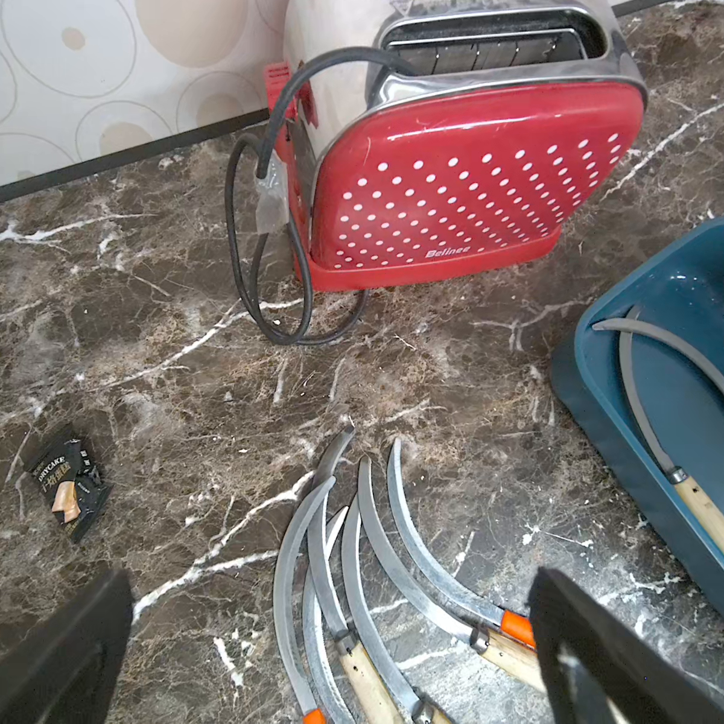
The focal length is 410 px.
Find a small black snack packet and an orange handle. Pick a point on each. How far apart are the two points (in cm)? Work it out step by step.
Small black snack packet: at (65, 471), depth ≈ 33.8 cm
Orange handle: at (515, 624), depth ≈ 34.1 cm
Gap across the image ≈ 39.6 cm
Depth gap = 34.1 - 33.8 = 0.3 cm
Total distance = √(gap across the image² + depth gap²) = √(39.6² + 0.3²) = 39.6 cm
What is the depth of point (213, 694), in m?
0.322
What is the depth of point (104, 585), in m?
0.084
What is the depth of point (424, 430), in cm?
38.7
